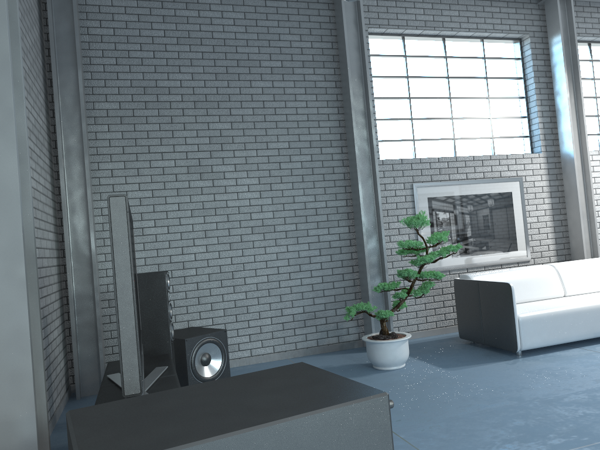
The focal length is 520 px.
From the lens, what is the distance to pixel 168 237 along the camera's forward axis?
5.04 metres

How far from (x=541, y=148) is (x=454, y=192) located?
1.38 meters

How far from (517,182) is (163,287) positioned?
175 inches

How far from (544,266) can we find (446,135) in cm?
189

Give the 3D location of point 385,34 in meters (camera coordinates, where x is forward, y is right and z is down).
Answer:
(6.03, 1.00, -2.21)

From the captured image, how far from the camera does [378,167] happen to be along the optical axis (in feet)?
18.8

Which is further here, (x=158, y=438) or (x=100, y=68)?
(x=100, y=68)

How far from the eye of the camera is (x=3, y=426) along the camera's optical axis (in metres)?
1.81

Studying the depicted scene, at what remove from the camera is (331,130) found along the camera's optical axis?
18.4 ft

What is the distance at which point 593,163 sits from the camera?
6632 mm

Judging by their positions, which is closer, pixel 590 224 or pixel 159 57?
pixel 159 57

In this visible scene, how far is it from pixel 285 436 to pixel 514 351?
4654 mm

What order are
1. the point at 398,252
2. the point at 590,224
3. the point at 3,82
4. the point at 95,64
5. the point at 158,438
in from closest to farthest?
the point at 158,438 < the point at 3,82 < the point at 398,252 < the point at 95,64 < the point at 590,224

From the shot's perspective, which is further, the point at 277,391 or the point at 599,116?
the point at 599,116

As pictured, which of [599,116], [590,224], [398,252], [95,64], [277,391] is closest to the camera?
[277,391]

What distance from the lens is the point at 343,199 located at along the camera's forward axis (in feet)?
18.4

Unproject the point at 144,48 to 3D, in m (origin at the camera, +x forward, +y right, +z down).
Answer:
(5.07, -1.52, -1.72)

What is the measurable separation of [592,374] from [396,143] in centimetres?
317

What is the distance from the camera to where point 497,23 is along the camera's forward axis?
632 cm

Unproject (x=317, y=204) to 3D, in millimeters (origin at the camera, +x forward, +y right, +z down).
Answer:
(5505, 183, -214)

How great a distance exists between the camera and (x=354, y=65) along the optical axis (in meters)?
5.49

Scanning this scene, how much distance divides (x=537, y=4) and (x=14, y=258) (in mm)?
6759

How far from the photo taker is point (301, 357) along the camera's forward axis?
17.4 feet
